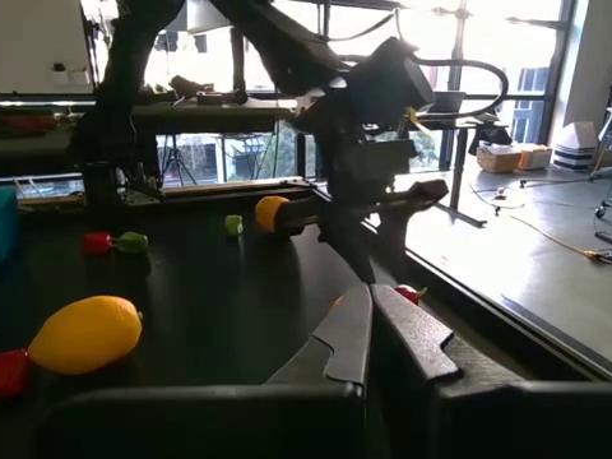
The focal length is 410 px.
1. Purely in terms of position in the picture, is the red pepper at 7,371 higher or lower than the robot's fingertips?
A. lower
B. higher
A.
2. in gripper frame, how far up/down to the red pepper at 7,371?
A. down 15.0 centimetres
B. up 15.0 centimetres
A.
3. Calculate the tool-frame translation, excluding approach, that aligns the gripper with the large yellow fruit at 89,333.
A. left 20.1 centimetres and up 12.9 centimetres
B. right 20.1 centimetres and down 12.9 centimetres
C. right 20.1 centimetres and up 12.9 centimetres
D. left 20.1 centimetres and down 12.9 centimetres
D.
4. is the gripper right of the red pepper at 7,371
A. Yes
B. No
A.
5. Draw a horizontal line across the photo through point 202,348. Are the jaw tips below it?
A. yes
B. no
B.
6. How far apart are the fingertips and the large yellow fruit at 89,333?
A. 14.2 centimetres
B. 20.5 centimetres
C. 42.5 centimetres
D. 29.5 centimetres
D.
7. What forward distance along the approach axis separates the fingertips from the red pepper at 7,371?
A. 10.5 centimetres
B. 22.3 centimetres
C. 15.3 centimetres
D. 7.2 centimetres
C.
